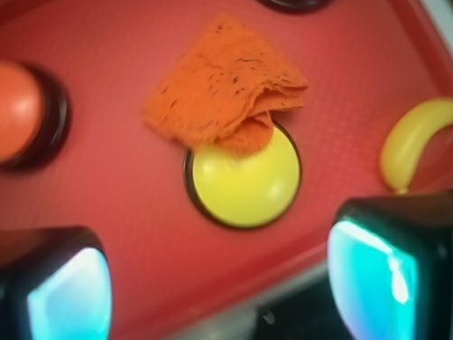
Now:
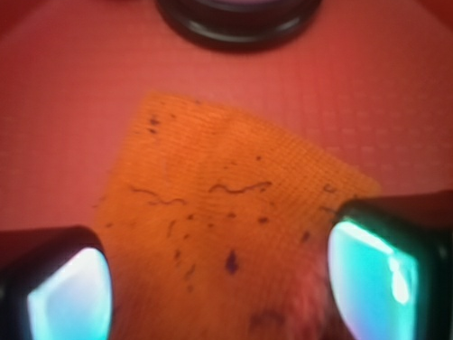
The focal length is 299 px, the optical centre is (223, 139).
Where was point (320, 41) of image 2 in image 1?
[326, 19]
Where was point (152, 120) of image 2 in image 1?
[219, 27]
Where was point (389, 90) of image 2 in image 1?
[353, 61]
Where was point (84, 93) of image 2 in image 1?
[186, 2]
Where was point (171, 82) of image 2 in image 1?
[234, 13]
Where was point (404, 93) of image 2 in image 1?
[362, 65]
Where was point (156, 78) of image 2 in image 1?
[227, 8]
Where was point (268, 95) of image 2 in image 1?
[284, 38]
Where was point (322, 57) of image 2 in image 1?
[323, 29]
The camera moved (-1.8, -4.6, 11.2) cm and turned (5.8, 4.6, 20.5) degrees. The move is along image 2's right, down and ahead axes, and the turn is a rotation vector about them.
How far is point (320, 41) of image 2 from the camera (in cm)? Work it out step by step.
Same point in image 1: (326, 19)
Lens distortion: small
Without the rotation = (326, 19) rotated by (-5.8, -4.6, -20.5) degrees = (257, 32)
Shift in x = 257 - 320 = -63 px
Pixels from centre = 257 - 223 = 34 px
Depth = (focal length × move right - pixels from centre × move ahead) / shift = (299 × (-1.8) - 34 × 11.2) / (-63) = (-538.2 - 380.8) / (-63) = -919 / (-63) = 14.6 cm
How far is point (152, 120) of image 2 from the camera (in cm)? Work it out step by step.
Same point in image 1: (219, 27)
Lens distortion: small
Without the rotation = (219, 27) rotated by (-5.8, -4.6, -20.5) degrees = (163, 71)
Shift in y = 71 - 120 = -49 px
Pixels from centre = 71 - 139 = -68 px
Depth = (focal length × move down - pixels from centre × move ahead) / shift = (299 × (-4.6) - (-68) × 11.2) / (-49) = (-1375.4 - (-761.6)) / (-49) = -613.8 / (-49) = 12.5 cm
